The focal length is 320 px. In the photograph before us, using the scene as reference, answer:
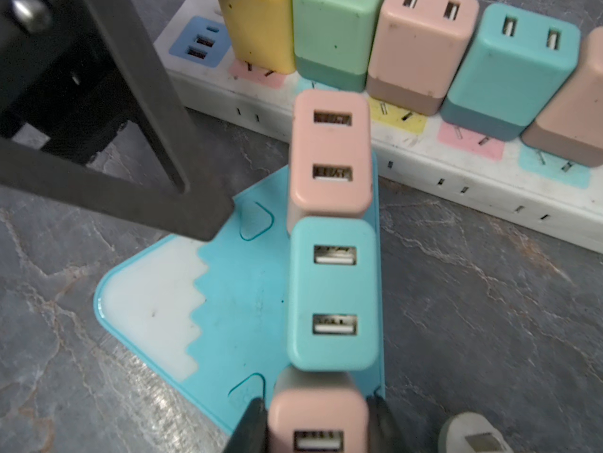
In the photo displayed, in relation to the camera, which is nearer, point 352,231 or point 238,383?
point 352,231

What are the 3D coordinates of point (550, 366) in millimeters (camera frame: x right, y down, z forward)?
(125, 66, 153)

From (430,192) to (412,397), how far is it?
4.21 inches

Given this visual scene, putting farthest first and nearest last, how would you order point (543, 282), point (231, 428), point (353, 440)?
point (543, 282) → point (231, 428) → point (353, 440)

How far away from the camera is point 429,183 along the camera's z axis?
0.603 feet

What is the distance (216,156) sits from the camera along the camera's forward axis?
0.210 m

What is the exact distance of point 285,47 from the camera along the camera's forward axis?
0.589 ft

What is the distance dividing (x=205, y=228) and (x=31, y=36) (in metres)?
0.060

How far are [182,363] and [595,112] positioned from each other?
0.657 ft

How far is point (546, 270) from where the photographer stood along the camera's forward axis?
0.561 ft

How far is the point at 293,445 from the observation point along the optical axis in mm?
77

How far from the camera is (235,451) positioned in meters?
0.073

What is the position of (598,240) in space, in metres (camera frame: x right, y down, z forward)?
(0.157, 0.007, 0.163)

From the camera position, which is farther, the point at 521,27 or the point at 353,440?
the point at 521,27

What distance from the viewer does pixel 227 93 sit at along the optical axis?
193 millimetres

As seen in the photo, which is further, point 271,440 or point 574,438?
point 574,438

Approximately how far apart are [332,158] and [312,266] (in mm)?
31

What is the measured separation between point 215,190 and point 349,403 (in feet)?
0.239

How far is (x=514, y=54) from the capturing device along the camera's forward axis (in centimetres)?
13.3

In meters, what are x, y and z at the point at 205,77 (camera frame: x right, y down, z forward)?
(-0.057, -0.083, 0.196)

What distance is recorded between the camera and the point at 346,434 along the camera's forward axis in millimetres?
76

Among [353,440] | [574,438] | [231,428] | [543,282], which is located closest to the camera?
[353,440]

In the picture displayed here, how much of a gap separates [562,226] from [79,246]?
0.271 m
